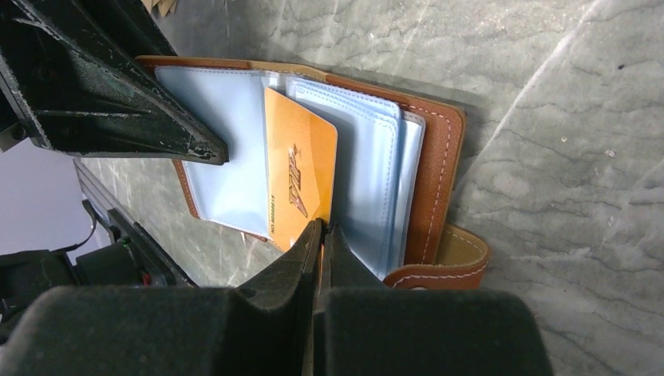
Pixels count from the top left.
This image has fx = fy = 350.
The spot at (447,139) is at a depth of 10.7cm.
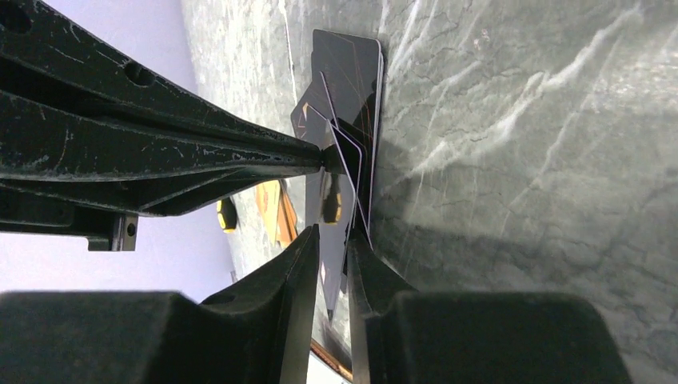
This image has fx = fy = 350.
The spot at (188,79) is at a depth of 63.8cm.
